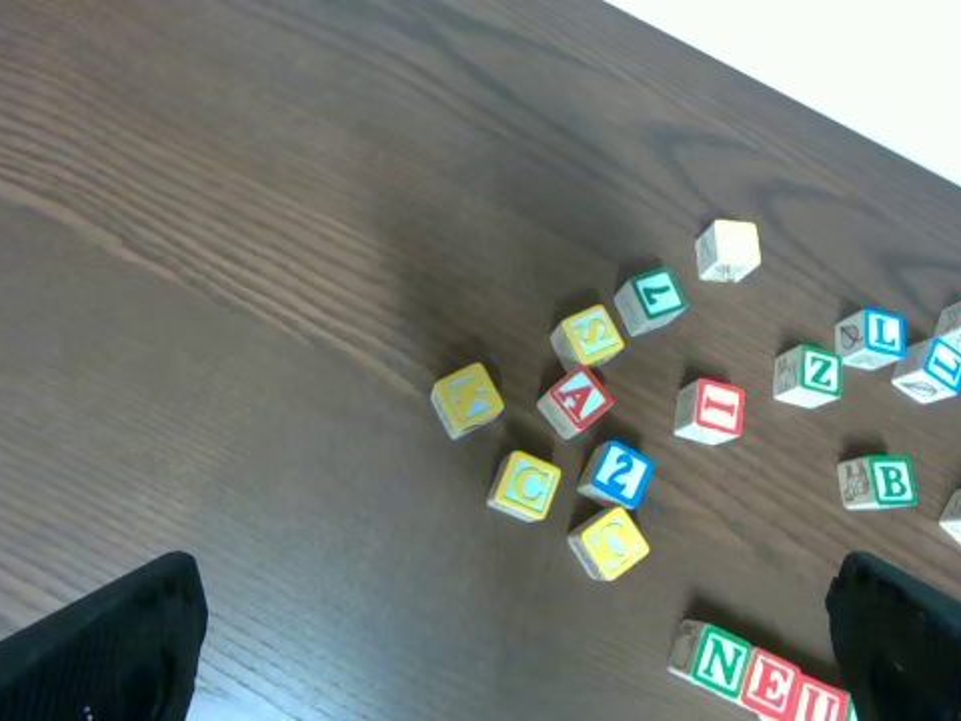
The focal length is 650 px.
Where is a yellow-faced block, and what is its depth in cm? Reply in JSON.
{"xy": [527, 483], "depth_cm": 35.5}
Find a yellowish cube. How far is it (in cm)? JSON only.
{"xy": [469, 403], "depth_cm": 36.2}
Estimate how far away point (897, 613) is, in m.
0.08
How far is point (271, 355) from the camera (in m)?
0.38
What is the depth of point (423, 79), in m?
0.45
